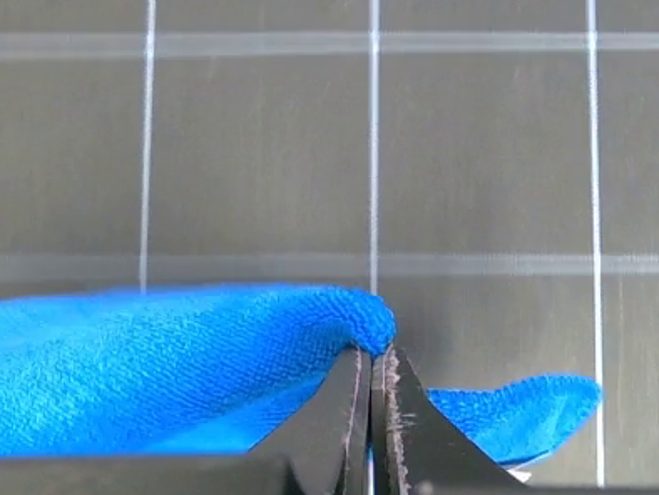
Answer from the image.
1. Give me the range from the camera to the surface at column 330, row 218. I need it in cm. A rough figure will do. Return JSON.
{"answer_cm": 31}
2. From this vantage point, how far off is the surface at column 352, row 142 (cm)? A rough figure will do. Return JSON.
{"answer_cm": 31}
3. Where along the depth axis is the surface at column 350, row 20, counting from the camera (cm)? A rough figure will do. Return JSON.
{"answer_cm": 32}
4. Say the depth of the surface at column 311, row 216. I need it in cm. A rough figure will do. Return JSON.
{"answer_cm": 31}
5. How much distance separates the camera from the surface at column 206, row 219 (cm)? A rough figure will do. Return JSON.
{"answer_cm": 31}
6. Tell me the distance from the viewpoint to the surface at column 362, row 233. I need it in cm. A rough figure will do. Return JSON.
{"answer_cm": 31}
